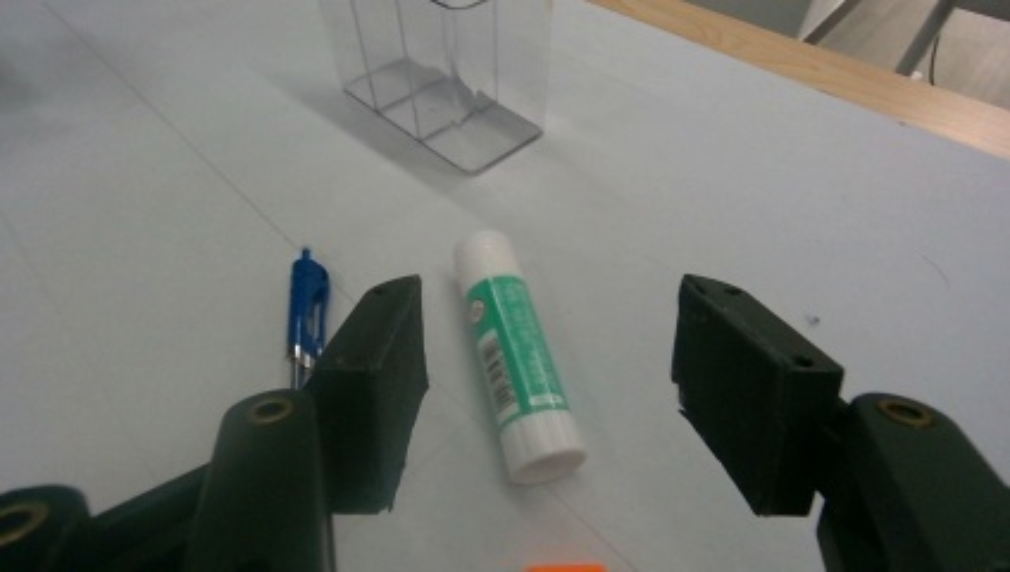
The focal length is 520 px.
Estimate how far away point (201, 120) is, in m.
0.309
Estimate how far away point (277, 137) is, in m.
0.297
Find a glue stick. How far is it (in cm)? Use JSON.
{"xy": [537, 432], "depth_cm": 16.0}
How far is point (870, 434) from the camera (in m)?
0.061
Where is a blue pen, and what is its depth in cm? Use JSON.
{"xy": [310, 280], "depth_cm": 21.9}
